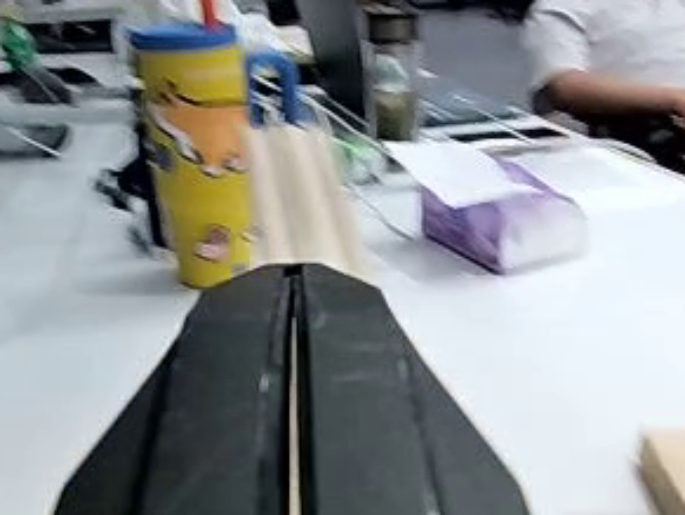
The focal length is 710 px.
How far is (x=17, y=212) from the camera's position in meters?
0.748

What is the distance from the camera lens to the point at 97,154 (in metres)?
0.957

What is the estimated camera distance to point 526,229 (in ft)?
1.987

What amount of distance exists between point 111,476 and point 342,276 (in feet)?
0.119

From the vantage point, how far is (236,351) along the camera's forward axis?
74 millimetres

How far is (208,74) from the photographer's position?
50.9 cm

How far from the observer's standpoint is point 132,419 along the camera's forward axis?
6.7cm

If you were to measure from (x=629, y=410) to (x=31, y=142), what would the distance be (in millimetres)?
789

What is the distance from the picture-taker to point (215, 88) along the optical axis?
516mm

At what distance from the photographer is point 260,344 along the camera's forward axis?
0.247 feet

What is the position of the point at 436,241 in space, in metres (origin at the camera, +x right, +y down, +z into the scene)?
(0.086, -0.015, 0.667)

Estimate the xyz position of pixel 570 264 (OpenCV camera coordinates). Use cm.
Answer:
(19.1, 0.6, 62.0)

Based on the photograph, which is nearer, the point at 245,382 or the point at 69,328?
the point at 245,382

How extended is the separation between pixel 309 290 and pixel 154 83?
47.0cm

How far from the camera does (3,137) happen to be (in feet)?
3.052

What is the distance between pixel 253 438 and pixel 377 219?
0.657 metres

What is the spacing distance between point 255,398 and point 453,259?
57.0cm

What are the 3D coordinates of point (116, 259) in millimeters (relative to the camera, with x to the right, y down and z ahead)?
(-206, 2, 633)
